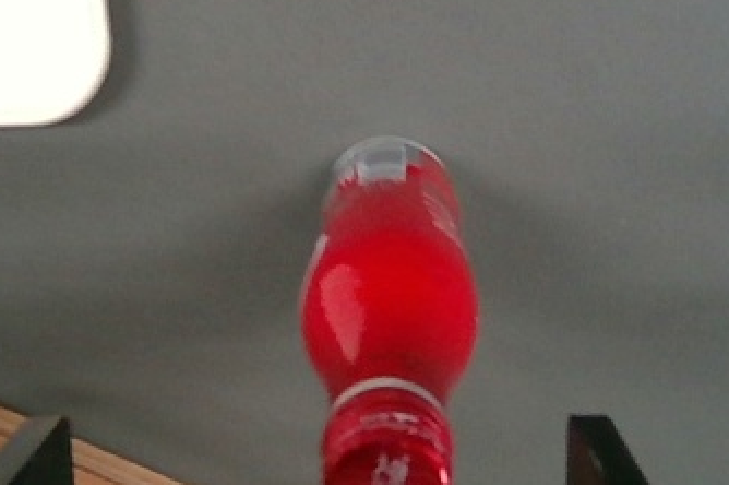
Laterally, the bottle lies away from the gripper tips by 1.6 centimeters right.
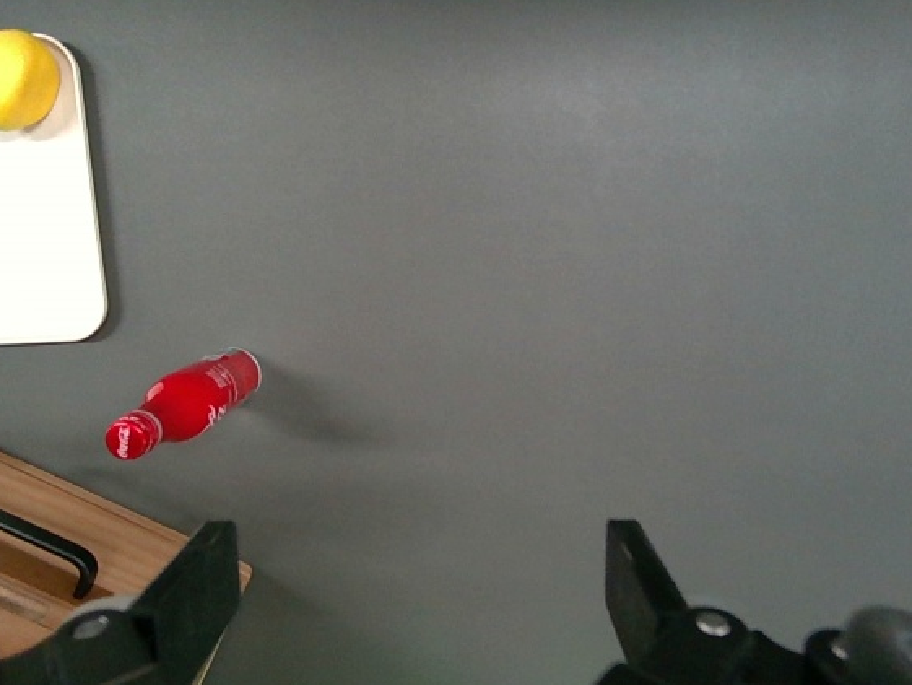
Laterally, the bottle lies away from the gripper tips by 18.4 centimeters left.
